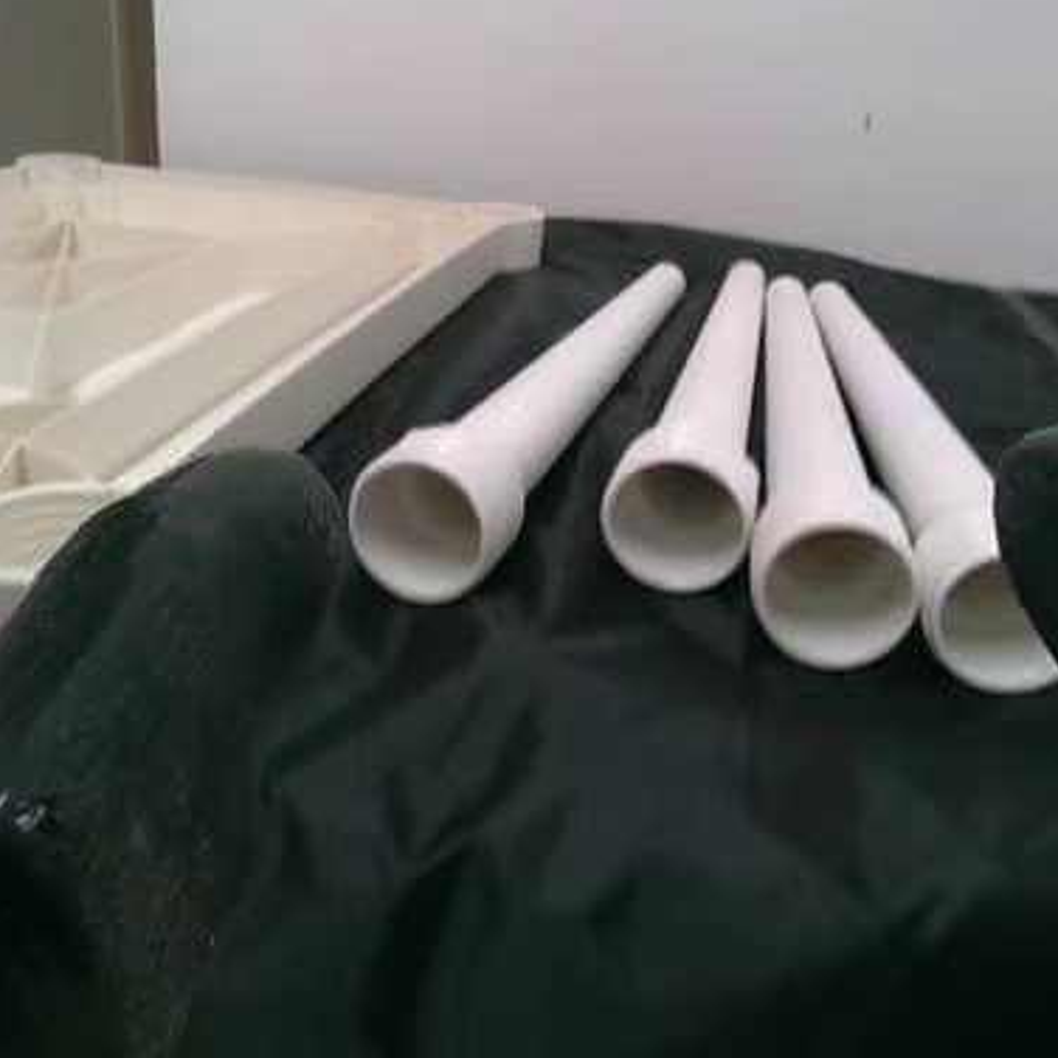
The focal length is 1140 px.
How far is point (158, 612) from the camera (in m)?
0.070
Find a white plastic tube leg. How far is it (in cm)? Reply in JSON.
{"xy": [983, 637], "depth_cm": 27.1}
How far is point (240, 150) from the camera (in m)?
0.798
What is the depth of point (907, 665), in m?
0.267
